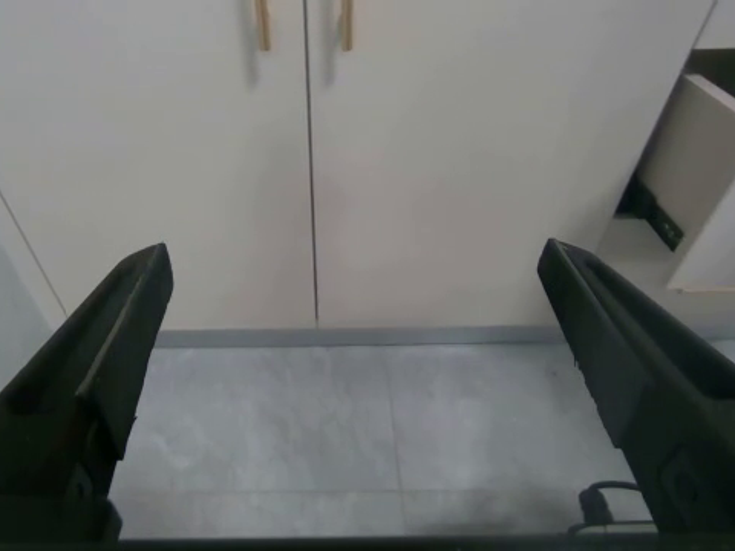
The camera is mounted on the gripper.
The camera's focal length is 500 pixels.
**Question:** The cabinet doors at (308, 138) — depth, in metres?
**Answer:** 0.608 metres

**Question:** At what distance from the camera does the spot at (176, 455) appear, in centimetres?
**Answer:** 80.1 centimetres

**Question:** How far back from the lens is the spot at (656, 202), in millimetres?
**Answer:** 668 millimetres

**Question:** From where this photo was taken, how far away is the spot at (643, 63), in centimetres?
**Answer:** 58.3 centimetres

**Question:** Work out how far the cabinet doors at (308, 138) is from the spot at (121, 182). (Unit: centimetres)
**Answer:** 25.0 centimetres

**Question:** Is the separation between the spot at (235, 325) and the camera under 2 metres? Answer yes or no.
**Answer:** yes

